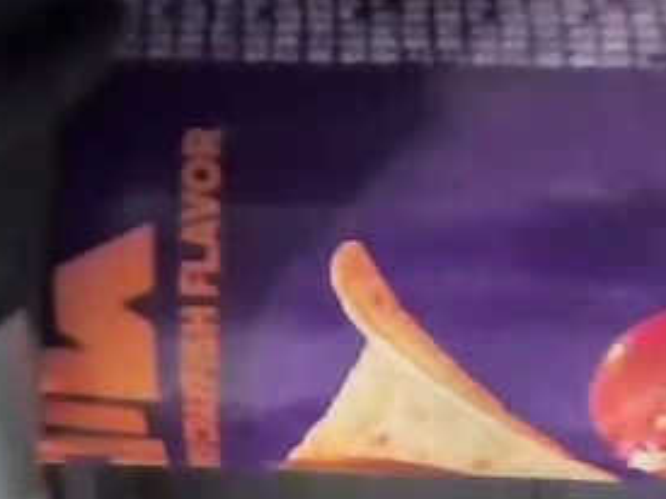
The camera is separated from point column 381, row 459 by 90 mm.
The camera is separated from point column 148, row 146 by 69 mm.
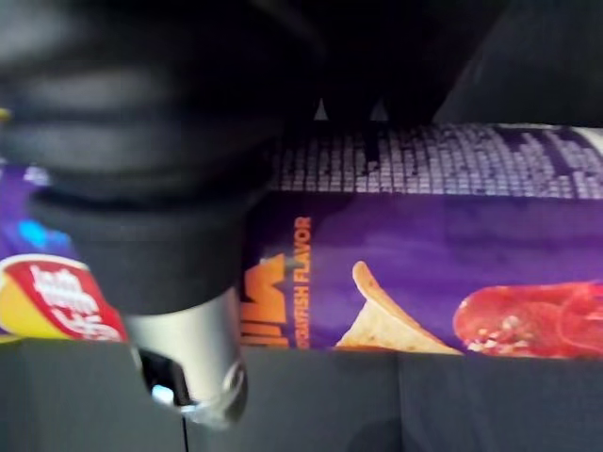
The camera is separated from point column 273, row 318 by 77 mm.
The camera is separated from point column 299, row 253 by 71 mm.
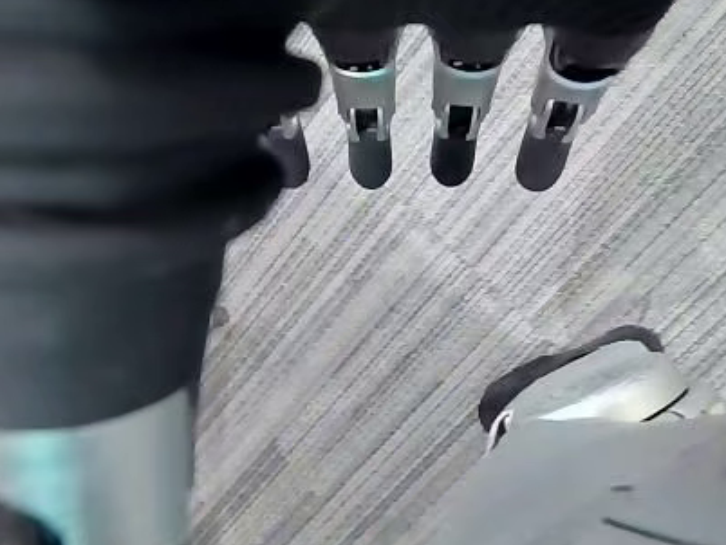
The camera is separated from point column 89, row 186 by 51 mm.
The camera is separated from point column 694, row 468 by 136 mm.
